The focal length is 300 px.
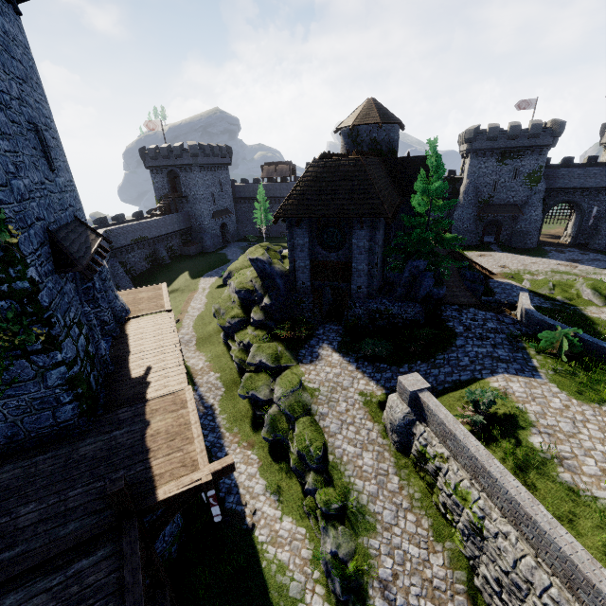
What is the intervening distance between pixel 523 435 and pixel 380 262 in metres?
12.2

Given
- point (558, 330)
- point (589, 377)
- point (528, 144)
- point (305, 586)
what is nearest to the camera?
point (305, 586)

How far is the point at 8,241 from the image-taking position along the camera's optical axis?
7.31 meters

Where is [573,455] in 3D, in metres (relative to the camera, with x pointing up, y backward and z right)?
(-4.85, -9.61, 8.57)

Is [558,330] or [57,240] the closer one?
[57,240]

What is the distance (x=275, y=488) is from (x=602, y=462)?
1179 cm

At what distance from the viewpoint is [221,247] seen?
5641 centimetres

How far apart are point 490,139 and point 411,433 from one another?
4768 cm

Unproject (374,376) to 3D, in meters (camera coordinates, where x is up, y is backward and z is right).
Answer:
(-4.01, -16.55, 3.90)

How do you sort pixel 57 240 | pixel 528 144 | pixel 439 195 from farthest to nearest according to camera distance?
pixel 528 144, pixel 439 195, pixel 57 240

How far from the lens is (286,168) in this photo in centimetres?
5934

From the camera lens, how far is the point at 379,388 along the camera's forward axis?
15.8 m

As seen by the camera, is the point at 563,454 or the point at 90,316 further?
the point at 90,316

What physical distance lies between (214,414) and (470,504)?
13367 mm

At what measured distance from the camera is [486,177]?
4597cm

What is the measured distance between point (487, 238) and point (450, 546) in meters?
55.5

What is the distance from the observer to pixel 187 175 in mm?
50250

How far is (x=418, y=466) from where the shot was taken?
12.3 meters

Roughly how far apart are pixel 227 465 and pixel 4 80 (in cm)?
1297

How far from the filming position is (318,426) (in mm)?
14508

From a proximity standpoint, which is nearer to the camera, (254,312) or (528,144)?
(254,312)

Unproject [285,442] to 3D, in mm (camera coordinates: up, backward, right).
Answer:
(-6817, -14789, -855)

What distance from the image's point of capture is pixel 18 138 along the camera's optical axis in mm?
9039
